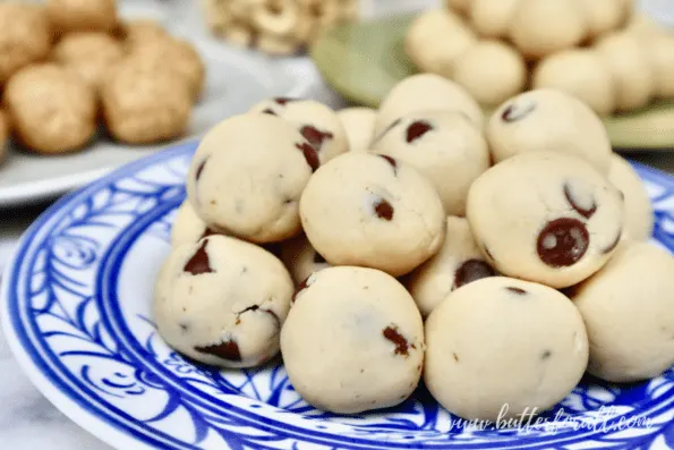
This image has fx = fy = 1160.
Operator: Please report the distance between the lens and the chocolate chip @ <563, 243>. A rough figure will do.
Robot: About 9 in.
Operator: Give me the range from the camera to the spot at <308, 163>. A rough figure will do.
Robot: About 10 in.
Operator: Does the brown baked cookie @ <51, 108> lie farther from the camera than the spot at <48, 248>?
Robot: Yes.
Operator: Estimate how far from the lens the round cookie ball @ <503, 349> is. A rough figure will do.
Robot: About 9 in.
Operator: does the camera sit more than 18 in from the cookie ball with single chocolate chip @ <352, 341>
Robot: No.
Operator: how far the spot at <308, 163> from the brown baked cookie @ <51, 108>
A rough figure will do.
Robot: About 5 in.
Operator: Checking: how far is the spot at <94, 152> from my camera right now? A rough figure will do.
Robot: About 15 in.
